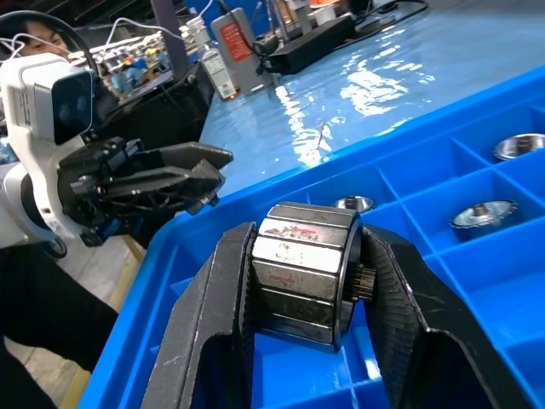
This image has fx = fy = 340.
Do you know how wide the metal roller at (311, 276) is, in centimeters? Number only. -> 2.9
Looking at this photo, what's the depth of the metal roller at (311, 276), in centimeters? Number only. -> 7.7
